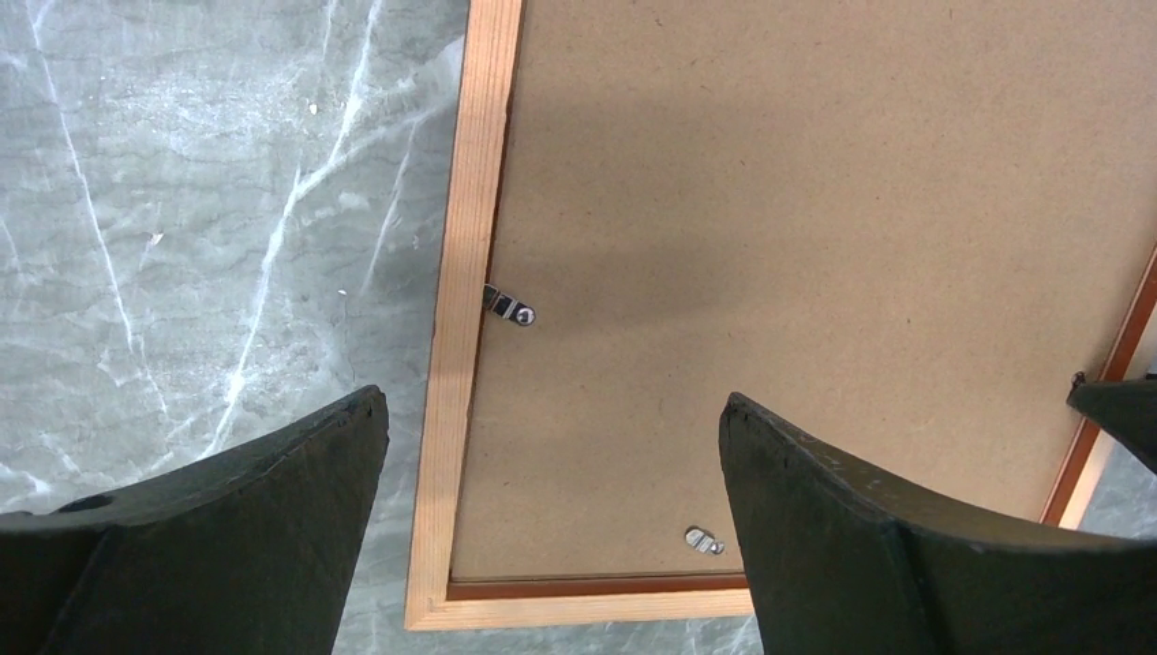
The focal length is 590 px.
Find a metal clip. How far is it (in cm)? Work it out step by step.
Pixel: (500, 303)
Opposite edges: (483, 294), (533, 322)
Span in pixels = √((533 - 483)² + (322 - 294)²) = 57 px
Physical span ≈ 2.1 cm
Depth = focal length × physical span / span in pixels = 590 × 2.1 / 57 = 21.7 cm
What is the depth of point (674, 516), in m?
0.259
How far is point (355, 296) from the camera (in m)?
0.199
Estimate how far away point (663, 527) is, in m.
0.259
